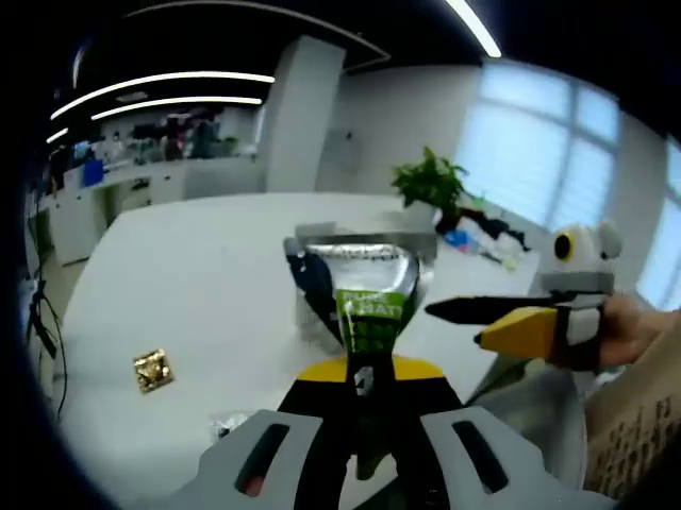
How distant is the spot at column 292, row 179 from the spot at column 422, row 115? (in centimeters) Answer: Close to 182cm.
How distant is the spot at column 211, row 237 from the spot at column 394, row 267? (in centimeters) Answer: Close to 63cm.
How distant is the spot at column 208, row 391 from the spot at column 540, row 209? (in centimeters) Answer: Close to 241cm.
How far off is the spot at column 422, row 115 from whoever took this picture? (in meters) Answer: Around 2.22m.
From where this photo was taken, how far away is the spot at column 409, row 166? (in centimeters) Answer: Depth: 100cm.
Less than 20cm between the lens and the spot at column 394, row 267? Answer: Yes.
